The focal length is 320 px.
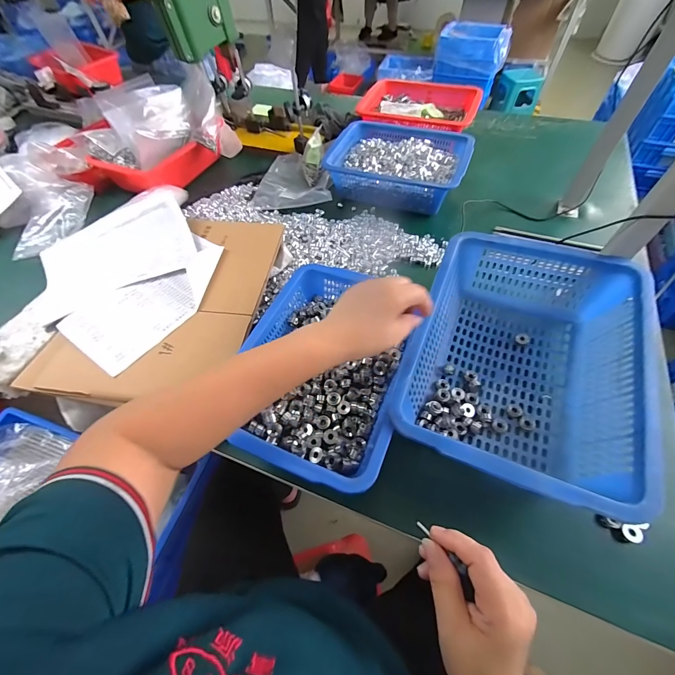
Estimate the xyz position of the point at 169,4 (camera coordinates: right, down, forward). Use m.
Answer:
(-0.365, -0.724, 0.694)

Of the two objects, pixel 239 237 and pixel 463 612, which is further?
pixel 239 237

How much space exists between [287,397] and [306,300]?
6.84 inches

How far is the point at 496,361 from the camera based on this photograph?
0.524 meters

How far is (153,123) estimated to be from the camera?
2.609 ft

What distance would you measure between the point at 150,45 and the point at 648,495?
184.1 cm

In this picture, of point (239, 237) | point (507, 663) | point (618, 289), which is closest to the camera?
point (507, 663)

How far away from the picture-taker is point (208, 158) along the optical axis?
85.9 cm

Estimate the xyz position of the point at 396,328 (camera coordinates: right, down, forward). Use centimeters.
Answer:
(6.1, -0.9, 32.9)

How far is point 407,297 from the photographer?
326mm

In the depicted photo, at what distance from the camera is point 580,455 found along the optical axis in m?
0.405

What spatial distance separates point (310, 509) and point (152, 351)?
0.798m

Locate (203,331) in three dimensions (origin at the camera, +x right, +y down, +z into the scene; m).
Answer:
(-0.214, -0.010, 0.511)

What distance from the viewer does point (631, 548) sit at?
374 millimetres

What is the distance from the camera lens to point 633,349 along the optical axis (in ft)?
1.303

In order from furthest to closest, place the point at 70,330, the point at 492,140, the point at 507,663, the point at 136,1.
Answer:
the point at 136,1
the point at 492,140
the point at 70,330
the point at 507,663

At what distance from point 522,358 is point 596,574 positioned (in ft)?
0.938

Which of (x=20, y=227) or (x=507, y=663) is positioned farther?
(x=20, y=227)

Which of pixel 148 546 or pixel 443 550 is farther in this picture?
pixel 443 550

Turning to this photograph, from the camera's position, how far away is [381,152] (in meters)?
0.781

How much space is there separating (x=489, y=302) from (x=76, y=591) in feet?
1.968

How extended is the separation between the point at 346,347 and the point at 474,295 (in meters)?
0.355

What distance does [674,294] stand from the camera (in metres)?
1.433
